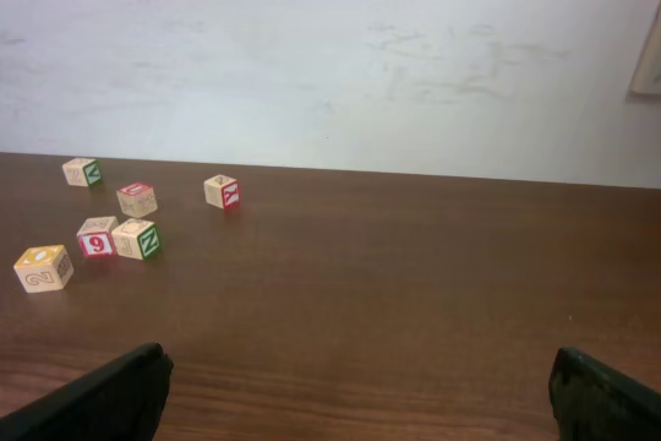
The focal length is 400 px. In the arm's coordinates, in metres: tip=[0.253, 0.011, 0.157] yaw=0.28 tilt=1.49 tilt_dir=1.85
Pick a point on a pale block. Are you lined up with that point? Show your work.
Pale block: at (44, 265)
Where the gripper would land if lowered straight down: below the picture
Offset right in the picture ≈ -0.277 m
Offset up in the picture ≈ 0.217 m
Picture right, in the arm's axes = (cos(yaw), sin(yaw)) = (cos(0.28), sin(0.28)) = (0.961, 0.276)
Picture up, in the arm's axes = (-sin(yaw), cos(yaw)) = (-0.276, 0.961)
Move = offset right · picture right + offset up · picture up = -0.277 · (0.961, 0.276) + 0.217 · (-0.276, 0.961) = (-0.326, 0.132) m
Target = tip + move = (0.253, 0.011) + (-0.326, 0.132) = (-0.073, 0.143) m
Length of the move = √((-0.326)² + 0.132²) = 0.352 m
Lined up (within 0.02 m)? 0.352 ≥ 0.02, so no
